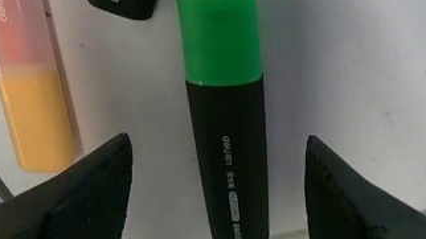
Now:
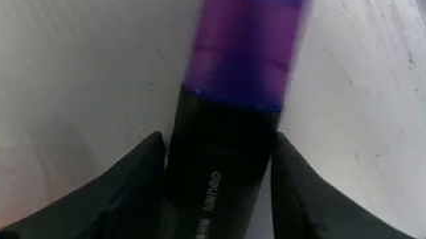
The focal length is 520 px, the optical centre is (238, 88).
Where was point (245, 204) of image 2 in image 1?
out of view
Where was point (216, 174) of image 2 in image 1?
out of view
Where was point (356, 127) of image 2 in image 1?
out of view
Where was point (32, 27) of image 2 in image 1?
out of view
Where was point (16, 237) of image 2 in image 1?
on the gripper
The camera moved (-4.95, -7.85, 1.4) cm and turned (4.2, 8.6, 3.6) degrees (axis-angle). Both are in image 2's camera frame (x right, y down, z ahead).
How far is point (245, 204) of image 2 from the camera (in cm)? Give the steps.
In image 1: out of view, so can't triangulate
Depth by eye ~ 14.1 cm
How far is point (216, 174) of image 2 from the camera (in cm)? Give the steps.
In image 1: out of view, so can't triangulate
Depth by eye ~ 13.4 cm
